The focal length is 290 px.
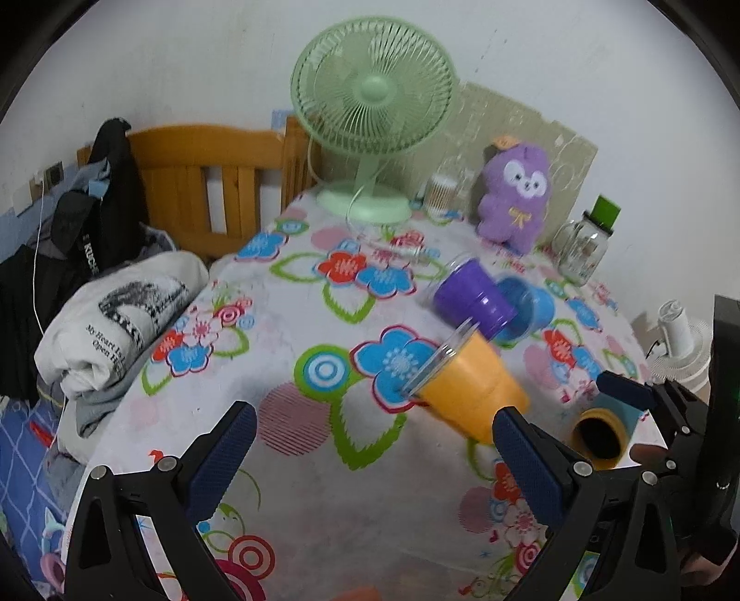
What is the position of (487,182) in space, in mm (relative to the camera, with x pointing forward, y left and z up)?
(461, -217, 265)

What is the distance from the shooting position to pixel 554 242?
52.4 cm

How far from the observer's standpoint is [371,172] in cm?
43.7

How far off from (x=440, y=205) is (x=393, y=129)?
0.236 meters

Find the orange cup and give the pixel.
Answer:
(467, 393)

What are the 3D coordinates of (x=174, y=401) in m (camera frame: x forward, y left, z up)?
(0.180, 0.158, -0.063)

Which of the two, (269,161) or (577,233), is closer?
(577,233)

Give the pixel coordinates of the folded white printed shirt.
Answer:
(120, 315)

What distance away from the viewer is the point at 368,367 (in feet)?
0.803

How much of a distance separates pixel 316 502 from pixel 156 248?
0.827 m

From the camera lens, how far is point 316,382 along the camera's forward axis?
225mm

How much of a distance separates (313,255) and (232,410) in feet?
0.914

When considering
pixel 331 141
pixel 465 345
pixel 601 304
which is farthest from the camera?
pixel 601 304

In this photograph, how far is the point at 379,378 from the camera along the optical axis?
23.8 centimetres

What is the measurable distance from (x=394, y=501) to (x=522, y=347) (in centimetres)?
22.8

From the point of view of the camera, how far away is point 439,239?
44.8cm

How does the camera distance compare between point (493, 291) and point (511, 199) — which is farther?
point (511, 199)

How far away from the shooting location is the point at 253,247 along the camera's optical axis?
34.0 centimetres

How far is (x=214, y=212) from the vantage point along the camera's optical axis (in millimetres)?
634
